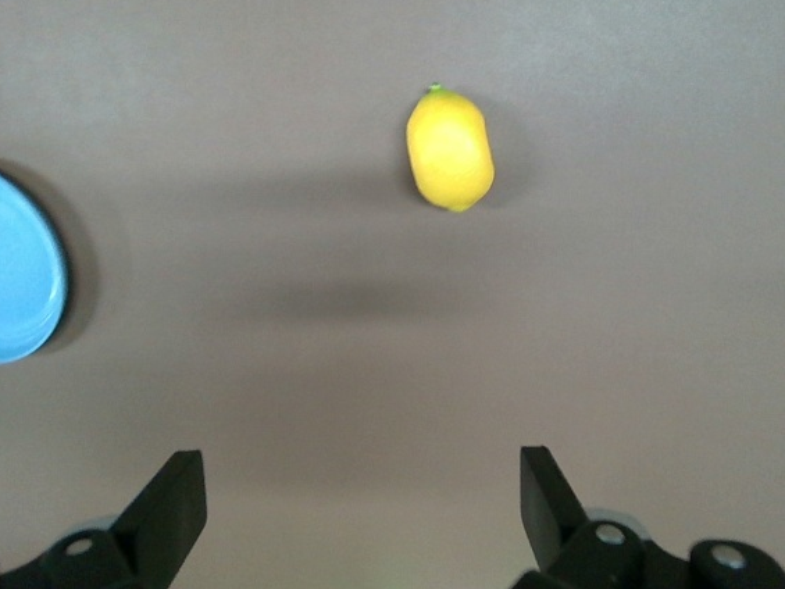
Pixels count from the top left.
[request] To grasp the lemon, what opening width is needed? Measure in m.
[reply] 0.055
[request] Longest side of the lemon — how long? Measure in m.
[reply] 0.094
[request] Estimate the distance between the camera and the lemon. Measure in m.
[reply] 0.369
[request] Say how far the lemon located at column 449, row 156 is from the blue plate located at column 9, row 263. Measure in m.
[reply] 0.433
